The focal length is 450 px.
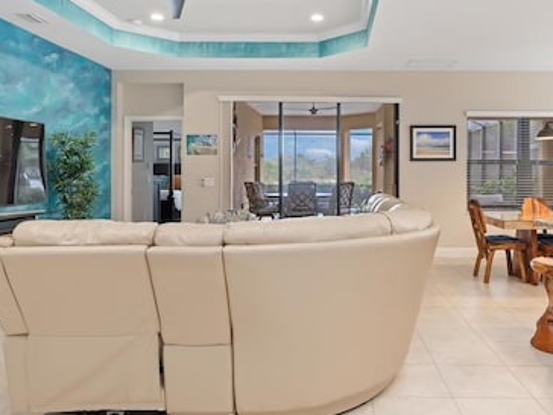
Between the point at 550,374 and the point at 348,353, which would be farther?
the point at 550,374

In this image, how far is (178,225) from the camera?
215cm

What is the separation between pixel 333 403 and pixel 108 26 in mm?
5109

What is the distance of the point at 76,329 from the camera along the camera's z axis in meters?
2.27

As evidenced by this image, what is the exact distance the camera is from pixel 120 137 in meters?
7.14

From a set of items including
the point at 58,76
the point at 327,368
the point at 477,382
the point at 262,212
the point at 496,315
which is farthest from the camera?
the point at 262,212

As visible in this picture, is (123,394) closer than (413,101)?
Yes

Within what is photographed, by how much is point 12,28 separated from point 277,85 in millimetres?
3215

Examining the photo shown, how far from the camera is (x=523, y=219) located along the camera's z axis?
4.74 meters

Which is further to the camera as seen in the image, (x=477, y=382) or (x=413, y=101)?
(x=413, y=101)

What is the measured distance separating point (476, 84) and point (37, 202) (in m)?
5.93

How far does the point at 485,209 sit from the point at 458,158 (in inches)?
33.3

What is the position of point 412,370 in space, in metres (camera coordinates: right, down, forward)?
(0.88, 1.03, 2.89)

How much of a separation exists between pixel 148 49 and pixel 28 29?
1.30 m

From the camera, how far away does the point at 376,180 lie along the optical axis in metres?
7.07

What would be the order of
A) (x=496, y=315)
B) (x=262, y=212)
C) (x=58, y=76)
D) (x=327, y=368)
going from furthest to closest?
(x=262, y=212), (x=58, y=76), (x=496, y=315), (x=327, y=368)

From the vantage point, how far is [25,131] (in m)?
4.98

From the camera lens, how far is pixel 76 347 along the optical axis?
229 centimetres

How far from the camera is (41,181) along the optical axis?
5.32 metres

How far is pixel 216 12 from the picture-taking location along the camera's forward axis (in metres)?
5.19

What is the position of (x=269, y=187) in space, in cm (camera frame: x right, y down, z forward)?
(-7, -32, 717)

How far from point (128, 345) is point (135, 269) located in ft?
1.33

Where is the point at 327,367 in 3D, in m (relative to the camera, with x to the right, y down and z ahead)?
(0.26, 0.77, 2.24)
